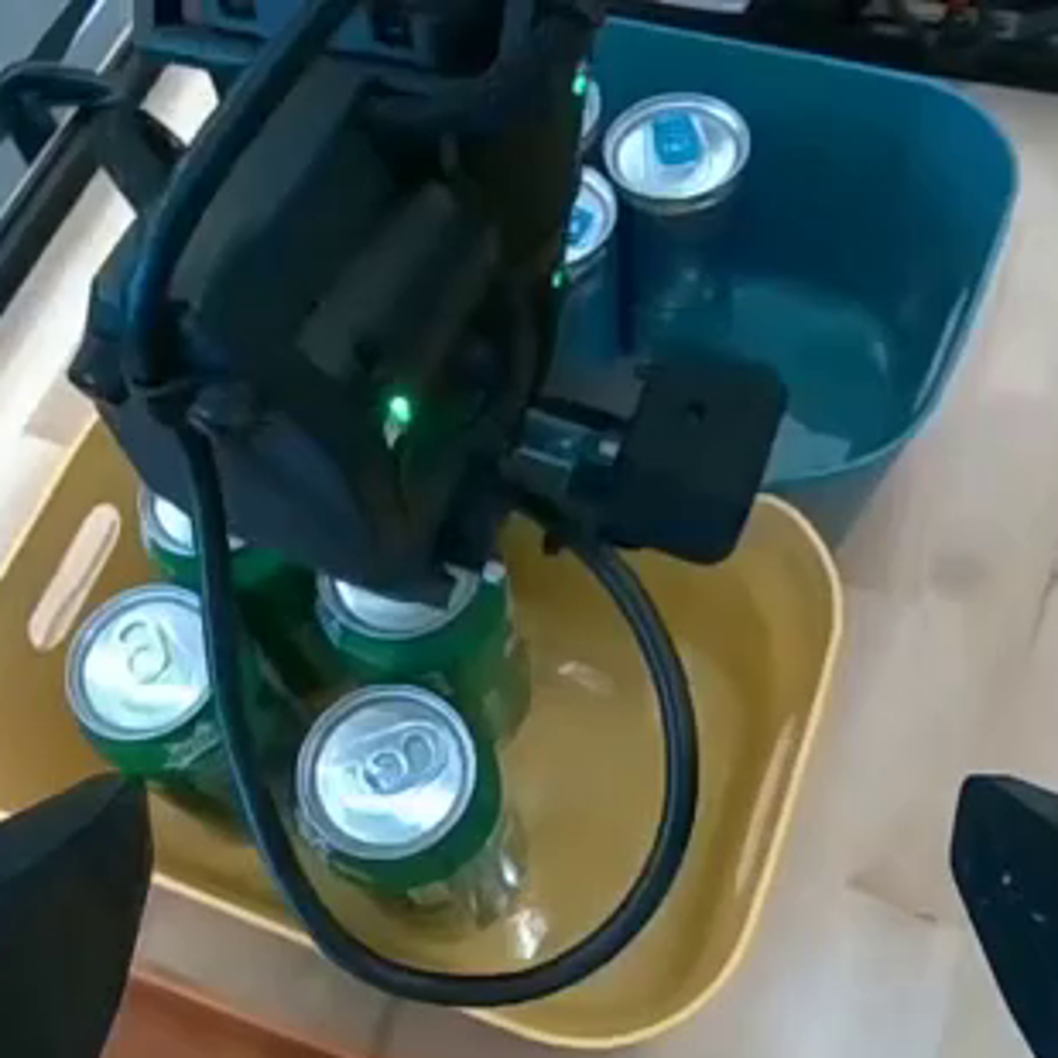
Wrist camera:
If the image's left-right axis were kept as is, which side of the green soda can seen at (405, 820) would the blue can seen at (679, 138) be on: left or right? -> right
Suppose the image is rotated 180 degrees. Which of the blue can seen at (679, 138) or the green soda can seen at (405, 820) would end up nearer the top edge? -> the green soda can
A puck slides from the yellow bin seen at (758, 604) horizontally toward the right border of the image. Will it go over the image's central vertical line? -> no
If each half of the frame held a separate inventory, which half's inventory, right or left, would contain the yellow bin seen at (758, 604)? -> right
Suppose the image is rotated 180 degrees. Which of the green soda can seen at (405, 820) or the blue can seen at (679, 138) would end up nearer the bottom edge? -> the blue can
